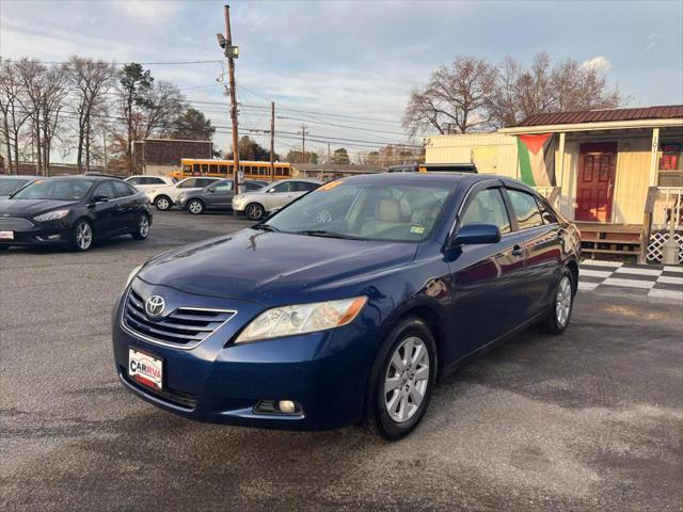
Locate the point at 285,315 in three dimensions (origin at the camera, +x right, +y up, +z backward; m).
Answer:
(-0.27, -0.28, -2.52)

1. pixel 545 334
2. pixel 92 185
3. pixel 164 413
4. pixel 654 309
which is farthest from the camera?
pixel 92 185

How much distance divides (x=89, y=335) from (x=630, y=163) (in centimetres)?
1336

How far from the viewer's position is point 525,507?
2393mm

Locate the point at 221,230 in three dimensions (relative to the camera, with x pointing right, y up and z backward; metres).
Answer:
(-3.43, 0.72, -15.09)

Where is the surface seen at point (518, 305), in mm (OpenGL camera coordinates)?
(1382, -388, -4133)

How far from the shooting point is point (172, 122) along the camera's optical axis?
70688 mm

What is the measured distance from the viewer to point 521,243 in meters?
4.23

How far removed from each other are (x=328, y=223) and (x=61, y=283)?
16.1 ft

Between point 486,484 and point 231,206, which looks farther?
point 231,206

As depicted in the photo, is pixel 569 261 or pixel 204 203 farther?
pixel 204 203

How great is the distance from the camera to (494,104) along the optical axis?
53062mm

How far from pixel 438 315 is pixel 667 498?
4.62 feet

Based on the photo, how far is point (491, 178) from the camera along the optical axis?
422 cm

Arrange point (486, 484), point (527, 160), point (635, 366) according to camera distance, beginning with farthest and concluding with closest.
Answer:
point (527, 160) → point (635, 366) → point (486, 484)

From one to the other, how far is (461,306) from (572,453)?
1026 millimetres

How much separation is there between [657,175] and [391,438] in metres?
12.1

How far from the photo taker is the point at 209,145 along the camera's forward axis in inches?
2341

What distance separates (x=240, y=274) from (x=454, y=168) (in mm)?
11741

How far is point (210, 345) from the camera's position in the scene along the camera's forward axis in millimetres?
2496

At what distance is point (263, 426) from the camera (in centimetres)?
253

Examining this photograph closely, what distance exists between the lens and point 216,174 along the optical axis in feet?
141

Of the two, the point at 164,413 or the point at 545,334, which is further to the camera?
the point at 545,334
